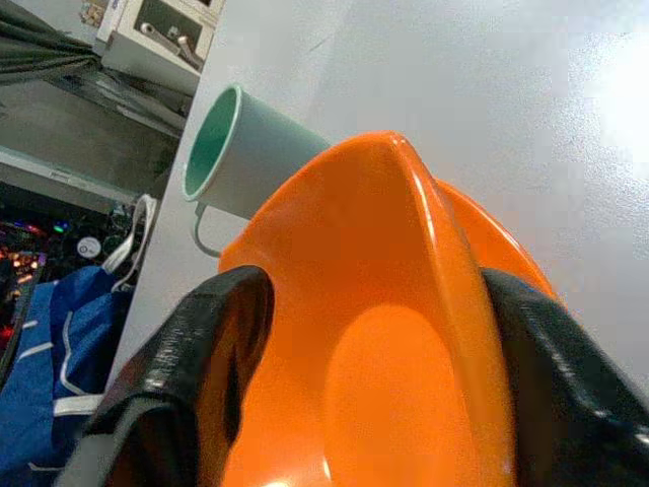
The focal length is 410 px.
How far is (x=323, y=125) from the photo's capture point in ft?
1.047

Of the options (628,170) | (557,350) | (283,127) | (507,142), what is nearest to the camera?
(557,350)

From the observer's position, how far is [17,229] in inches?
43.03

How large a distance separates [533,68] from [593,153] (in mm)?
56

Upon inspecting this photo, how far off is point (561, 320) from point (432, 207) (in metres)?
0.032

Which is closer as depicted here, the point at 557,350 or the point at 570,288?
the point at 557,350

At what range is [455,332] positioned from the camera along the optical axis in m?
0.070

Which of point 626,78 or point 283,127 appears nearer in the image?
point 626,78

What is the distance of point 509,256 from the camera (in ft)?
0.476

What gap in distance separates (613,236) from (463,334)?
0.102 meters

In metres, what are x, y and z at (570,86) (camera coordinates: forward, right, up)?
(0.166, 0.100, 0.064)

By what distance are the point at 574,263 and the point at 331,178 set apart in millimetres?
92

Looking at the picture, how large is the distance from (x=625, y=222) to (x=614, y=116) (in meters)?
0.043

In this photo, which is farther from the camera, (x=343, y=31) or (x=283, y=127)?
(x=343, y=31)

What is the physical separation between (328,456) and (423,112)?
0.185m

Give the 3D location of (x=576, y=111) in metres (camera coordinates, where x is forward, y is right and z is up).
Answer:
(0.161, 0.099, 0.053)

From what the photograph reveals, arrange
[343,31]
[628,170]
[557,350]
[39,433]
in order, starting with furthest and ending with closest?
1. [39,433]
2. [343,31]
3. [628,170]
4. [557,350]

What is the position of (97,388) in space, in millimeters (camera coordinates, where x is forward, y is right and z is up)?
(631, -354, -223)

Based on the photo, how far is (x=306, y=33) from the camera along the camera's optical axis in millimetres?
404

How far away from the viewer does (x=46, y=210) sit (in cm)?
107.1

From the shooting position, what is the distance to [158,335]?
0.069 meters

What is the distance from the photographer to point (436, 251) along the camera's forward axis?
0.079 metres

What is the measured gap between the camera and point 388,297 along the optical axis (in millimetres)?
173
